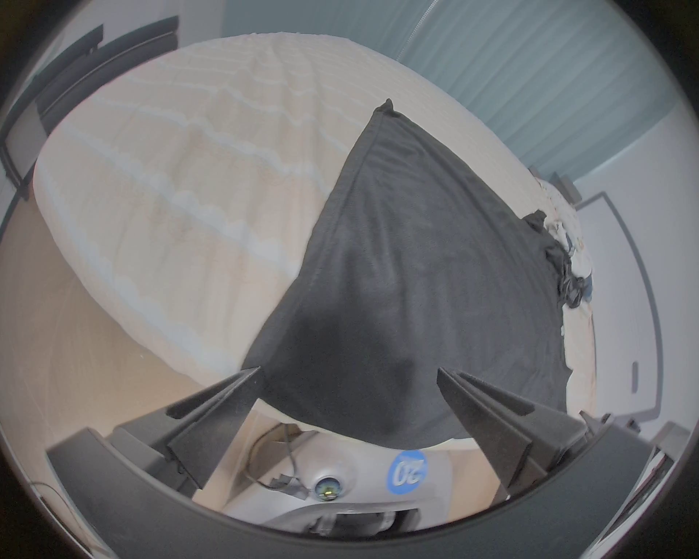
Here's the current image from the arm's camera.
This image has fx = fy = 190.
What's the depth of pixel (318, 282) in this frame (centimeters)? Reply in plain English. From the viewpoint of this photo, pixel (318, 282) is 12.5 cm away.
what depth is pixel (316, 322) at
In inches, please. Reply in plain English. The estimated depth of pixel (316, 322) from the camera is 4.7 in.
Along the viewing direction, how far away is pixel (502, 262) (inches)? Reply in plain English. Pixel (502, 262) lies at roughly 9.1 in from the camera.
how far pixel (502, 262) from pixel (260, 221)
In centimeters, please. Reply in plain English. Pixel (260, 221) lies at a distance from pixel (502, 262) of about 31.0 cm.
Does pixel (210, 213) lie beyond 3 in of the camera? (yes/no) yes
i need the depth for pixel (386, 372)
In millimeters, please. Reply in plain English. The z-distance from the camera to pixel (386, 372) is 128 mm.
